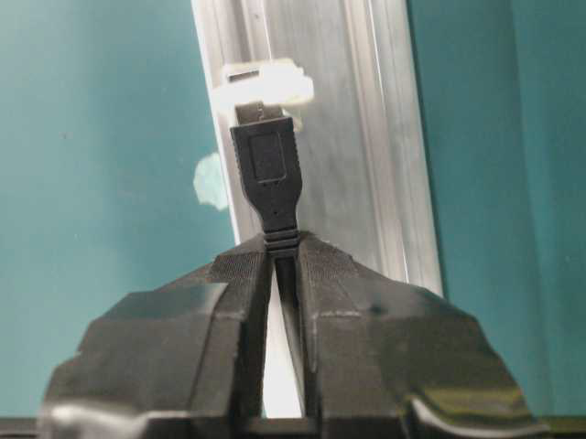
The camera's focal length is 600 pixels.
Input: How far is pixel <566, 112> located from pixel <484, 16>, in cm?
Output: Approximately 4.3 cm
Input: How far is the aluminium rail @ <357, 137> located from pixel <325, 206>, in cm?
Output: Approximately 2.4 cm
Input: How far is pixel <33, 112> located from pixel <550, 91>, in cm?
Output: Approximately 17.0 cm
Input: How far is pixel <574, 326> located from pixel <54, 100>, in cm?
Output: Approximately 19.5 cm
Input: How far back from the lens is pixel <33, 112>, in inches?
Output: Approximately 7.5 in
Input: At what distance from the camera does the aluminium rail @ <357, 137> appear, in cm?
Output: Approximately 18.8 cm
